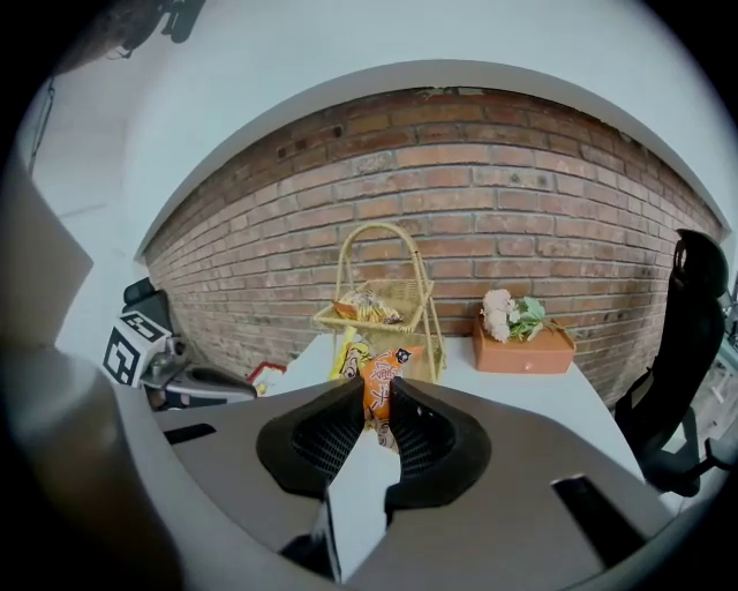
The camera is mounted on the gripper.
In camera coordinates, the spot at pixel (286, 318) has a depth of 65.1 cm.
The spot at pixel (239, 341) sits 82.6 cm from the camera.
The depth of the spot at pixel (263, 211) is 50.8 cm.
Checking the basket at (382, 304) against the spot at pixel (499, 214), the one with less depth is the basket at (382, 304).
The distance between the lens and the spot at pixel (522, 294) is 41.6 cm.
